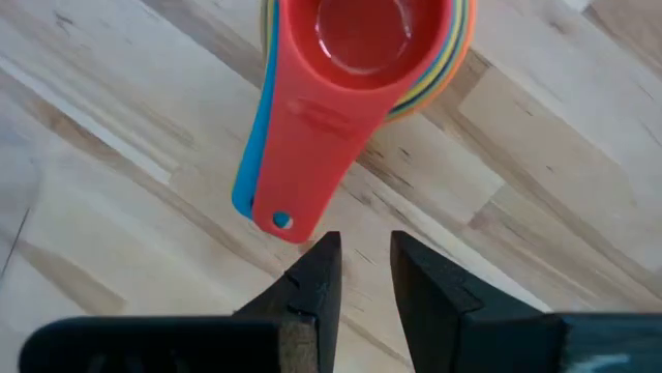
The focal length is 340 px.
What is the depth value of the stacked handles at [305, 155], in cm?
13.4 cm
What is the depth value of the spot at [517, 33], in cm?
17.8 cm
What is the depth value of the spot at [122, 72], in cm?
20.6 cm
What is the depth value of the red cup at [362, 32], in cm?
12.7 cm
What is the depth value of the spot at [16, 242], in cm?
24.4 cm
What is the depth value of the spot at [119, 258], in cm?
23.8 cm
